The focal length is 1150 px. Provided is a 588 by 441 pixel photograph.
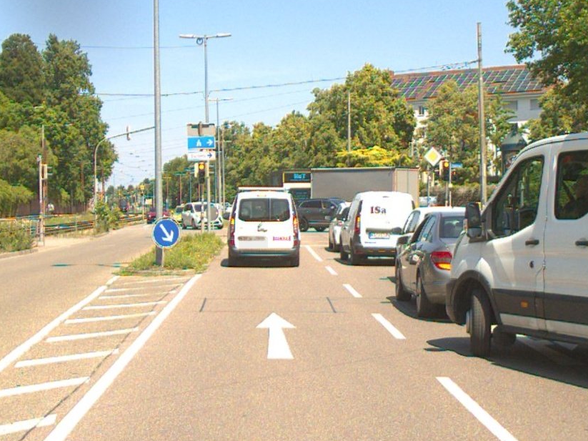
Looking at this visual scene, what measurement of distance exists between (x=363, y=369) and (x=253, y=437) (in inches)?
130

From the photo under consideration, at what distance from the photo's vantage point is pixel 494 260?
38.8 ft

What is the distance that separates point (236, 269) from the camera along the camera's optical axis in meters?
27.3

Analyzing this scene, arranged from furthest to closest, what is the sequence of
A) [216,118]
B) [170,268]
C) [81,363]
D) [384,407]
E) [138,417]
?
[216,118] → [170,268] → [81,363] → [384,407] → [138,417]

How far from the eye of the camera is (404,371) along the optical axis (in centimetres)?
1079

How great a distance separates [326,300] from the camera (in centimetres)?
1893

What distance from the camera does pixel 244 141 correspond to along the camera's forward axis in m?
49.6

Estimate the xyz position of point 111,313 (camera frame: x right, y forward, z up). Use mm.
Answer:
(-2575, 16234, -1246)

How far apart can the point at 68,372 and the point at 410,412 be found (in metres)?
3.44

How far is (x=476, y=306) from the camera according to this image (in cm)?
1199

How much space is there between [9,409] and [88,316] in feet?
23.3

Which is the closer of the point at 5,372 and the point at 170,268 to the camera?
the point at 5,372

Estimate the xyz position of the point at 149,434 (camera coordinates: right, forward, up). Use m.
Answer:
(-0.95, 7.59, -1.34)

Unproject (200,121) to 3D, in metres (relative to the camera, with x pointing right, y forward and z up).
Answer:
(-4.02, 49.41, 4.03)

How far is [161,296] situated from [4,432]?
1117 centimetres

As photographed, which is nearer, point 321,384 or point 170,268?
point 321,384

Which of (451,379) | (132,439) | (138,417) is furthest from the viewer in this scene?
(451,379)

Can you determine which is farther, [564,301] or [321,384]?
[564,301]

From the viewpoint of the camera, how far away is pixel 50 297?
1910cm

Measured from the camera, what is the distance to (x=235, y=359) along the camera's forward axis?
37.7 feet

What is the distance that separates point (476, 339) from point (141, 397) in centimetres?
411

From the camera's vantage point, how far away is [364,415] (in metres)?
8.43

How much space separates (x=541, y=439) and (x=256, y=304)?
33.6 feet
